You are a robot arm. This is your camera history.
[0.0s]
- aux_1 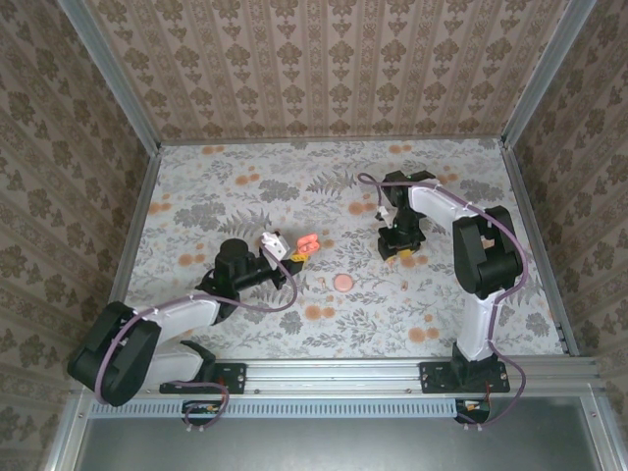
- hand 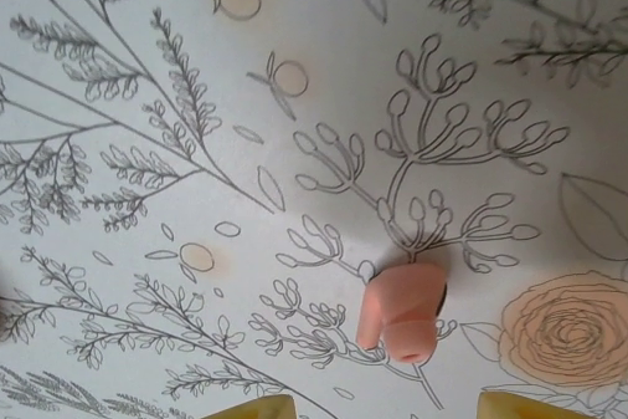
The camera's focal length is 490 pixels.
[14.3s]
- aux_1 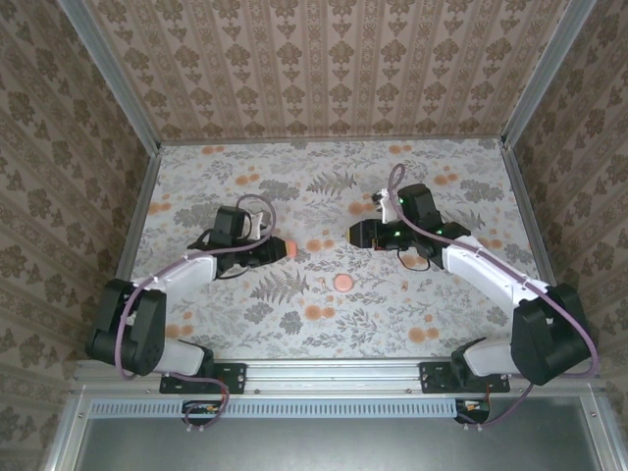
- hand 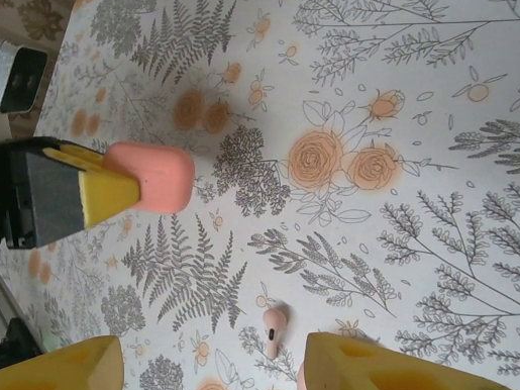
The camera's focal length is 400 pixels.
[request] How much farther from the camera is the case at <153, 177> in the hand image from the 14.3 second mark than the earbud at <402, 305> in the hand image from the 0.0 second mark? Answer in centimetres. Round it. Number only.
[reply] 14
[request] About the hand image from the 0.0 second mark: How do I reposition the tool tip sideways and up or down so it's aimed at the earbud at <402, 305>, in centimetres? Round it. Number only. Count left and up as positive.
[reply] (0, 1)
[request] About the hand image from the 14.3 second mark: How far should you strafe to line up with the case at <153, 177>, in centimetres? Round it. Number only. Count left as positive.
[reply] 3
